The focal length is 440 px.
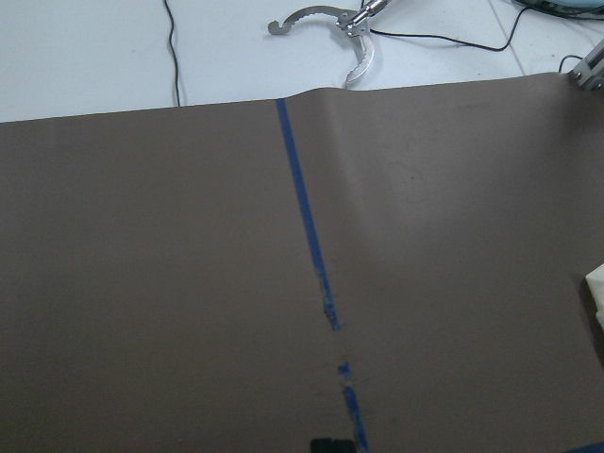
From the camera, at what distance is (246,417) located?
0.375 meters

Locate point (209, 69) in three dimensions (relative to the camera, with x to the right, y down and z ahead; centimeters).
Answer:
(-12.7, -22.0, 60.4)

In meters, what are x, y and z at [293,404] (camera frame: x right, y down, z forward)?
(-0.008, 0.152, 0.382)

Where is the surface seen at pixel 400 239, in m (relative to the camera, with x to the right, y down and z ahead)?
(0.100, 0.010, 0.446)

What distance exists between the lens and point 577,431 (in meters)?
0.390

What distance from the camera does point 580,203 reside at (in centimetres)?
47.8

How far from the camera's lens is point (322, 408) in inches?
15.05

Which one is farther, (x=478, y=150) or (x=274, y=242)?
(x=478, y=150)

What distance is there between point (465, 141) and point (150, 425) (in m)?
0.428

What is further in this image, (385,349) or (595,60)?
(595,60)

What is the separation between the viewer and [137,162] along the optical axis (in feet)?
1.489

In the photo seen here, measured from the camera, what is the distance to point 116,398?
37.3cm

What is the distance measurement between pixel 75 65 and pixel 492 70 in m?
0.593

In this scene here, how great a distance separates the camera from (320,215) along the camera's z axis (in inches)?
17.66

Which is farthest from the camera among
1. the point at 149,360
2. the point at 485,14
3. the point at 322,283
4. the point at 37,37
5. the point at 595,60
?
the point at 485,14

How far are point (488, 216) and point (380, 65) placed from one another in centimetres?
30.9

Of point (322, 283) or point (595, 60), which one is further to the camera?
point (595, 60)

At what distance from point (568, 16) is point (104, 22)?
72.8cm

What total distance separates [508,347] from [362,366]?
0.462 ft

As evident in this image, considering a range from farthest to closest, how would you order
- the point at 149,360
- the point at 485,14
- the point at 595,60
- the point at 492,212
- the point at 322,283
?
the point at 485,14 → the point at 595,60 → the point at 492,212 → the point at 322,283 → the point at 149,360

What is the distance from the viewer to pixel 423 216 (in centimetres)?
45.7

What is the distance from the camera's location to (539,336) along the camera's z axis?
420 millimetres

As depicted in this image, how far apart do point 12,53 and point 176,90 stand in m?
0.223
